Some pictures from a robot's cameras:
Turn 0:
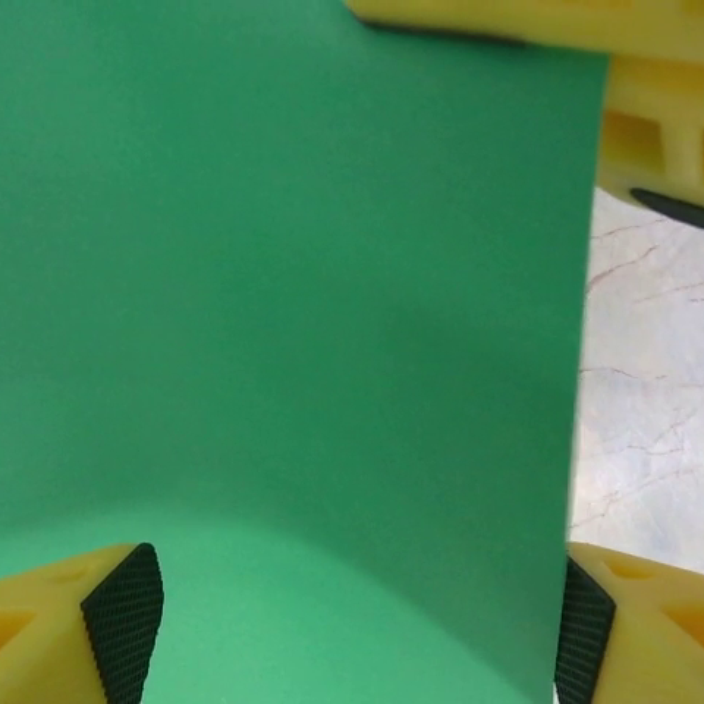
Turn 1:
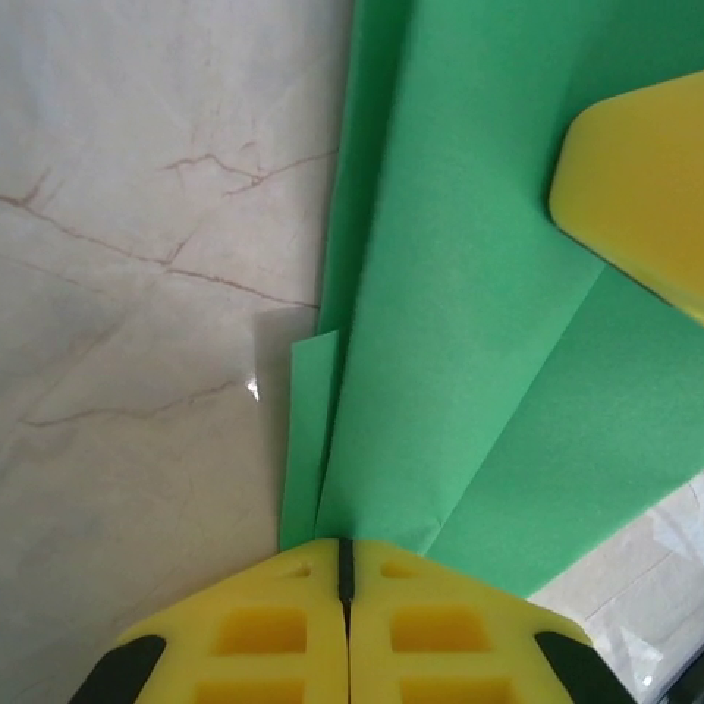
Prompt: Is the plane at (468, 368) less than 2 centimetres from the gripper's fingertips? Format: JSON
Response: {"value": false}

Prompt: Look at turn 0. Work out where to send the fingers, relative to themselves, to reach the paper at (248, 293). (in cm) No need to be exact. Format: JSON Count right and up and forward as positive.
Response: {"right_cm": -2, "up_cm": 3, "forward_cm": 4}

